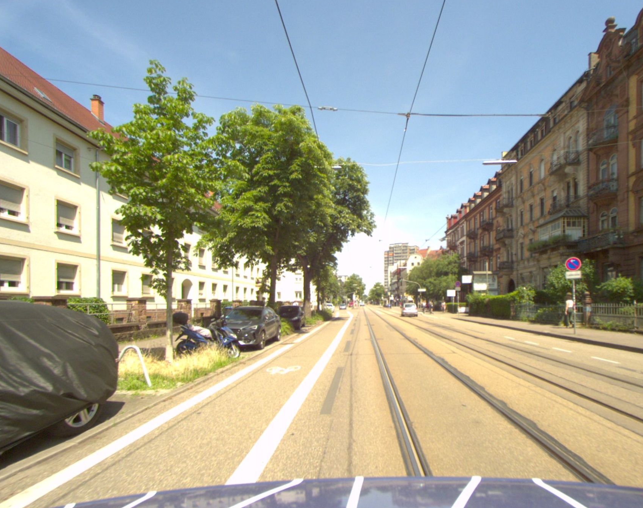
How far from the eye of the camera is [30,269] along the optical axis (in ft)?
54.8

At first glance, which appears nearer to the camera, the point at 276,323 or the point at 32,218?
the point at 276,323

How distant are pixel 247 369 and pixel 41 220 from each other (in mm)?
13990

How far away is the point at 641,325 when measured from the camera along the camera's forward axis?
12.8 meters

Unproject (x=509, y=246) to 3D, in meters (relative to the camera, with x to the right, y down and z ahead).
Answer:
(22.39, -0.91, 39.16)

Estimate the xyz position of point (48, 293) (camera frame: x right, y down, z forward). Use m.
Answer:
(-12.37, 1.96, 17.39)

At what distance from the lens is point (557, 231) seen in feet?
85.9

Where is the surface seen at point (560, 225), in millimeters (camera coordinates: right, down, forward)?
(18787, -2242, 25642)

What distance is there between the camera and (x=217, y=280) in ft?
118

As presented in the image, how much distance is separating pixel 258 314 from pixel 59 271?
445 inches

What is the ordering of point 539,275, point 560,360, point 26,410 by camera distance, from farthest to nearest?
point 539,275, point 560,360, point 26,410

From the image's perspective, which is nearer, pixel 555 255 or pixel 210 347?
pixel 210 347

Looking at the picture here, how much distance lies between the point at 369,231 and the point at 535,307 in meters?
14.2

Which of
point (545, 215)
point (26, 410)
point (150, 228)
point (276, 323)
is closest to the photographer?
point (26, 410)

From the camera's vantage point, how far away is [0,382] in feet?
11.9

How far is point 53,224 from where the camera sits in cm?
1808

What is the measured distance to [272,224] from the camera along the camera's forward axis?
16.4m

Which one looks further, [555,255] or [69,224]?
[555,255]

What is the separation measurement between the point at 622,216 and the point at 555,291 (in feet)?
22.7

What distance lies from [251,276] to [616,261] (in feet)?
125

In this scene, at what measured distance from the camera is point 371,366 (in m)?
8.34

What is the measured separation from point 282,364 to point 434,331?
1103 centimetres

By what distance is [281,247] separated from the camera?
714 inches
